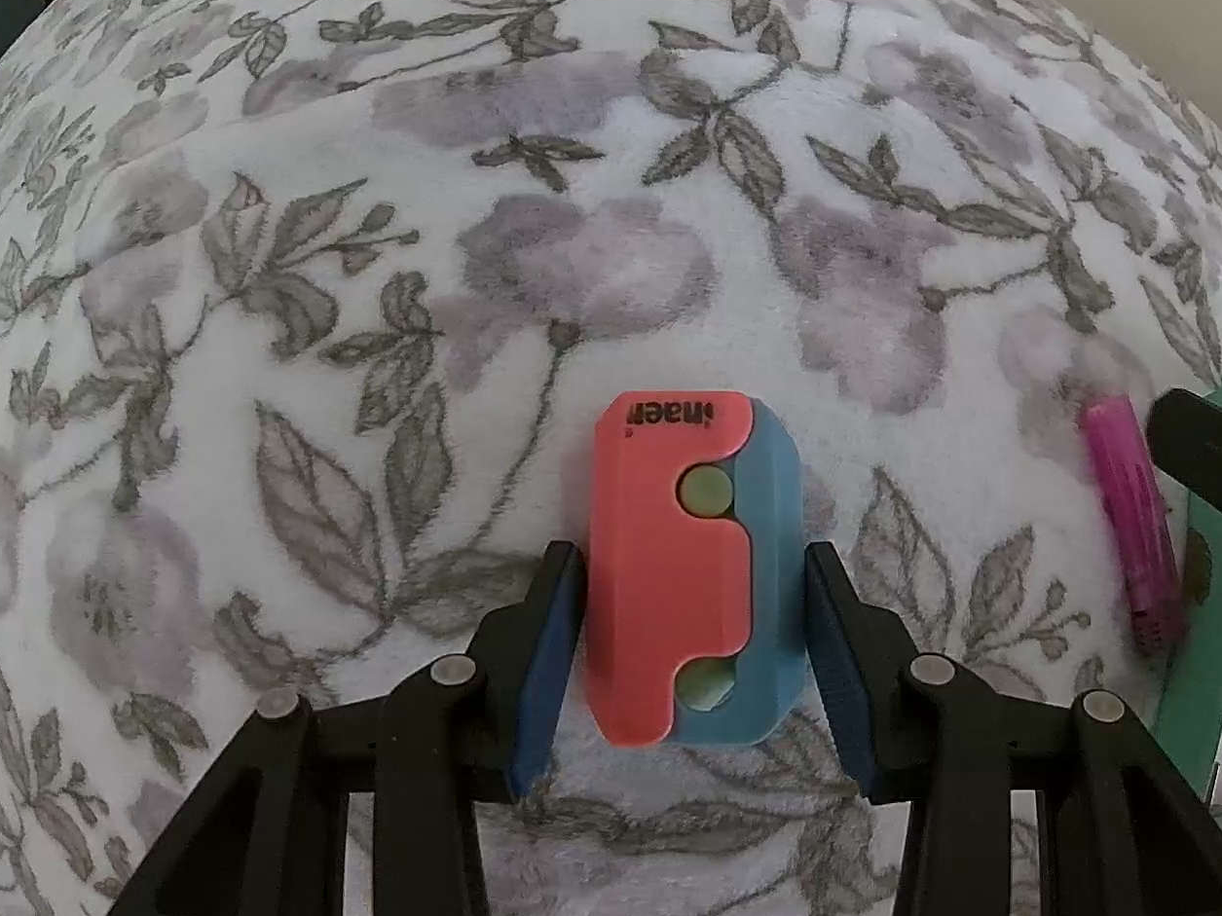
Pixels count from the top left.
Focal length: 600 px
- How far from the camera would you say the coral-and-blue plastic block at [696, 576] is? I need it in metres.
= 0.106
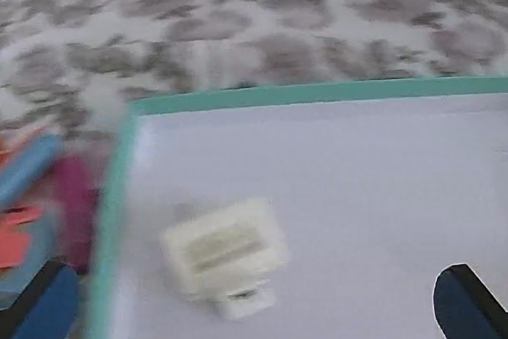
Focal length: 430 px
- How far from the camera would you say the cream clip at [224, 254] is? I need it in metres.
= 0.197
